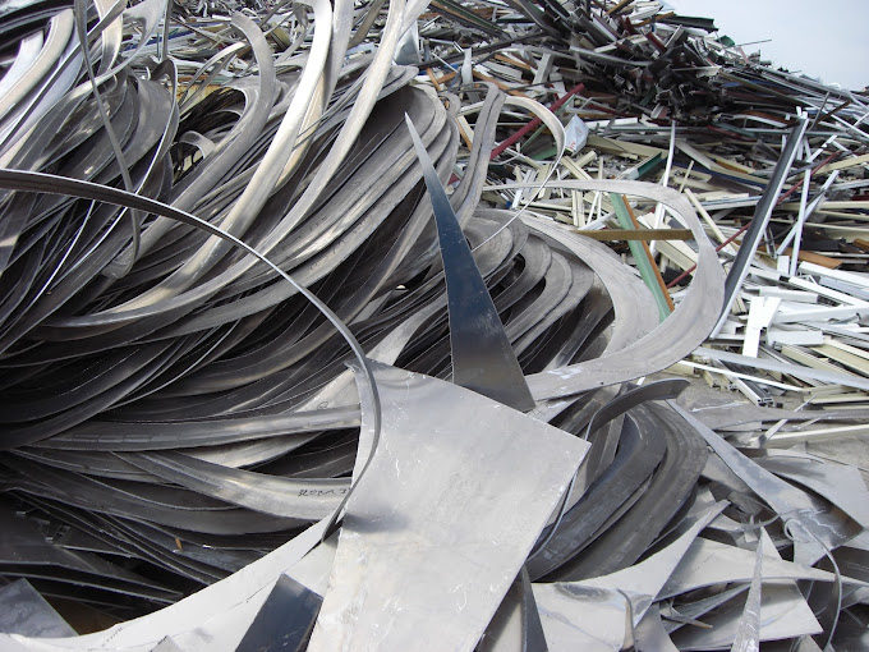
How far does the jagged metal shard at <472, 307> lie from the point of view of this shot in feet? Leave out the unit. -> 5.2
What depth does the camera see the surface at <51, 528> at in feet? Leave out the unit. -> 6.2
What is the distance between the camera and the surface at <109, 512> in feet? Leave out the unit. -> 6.0
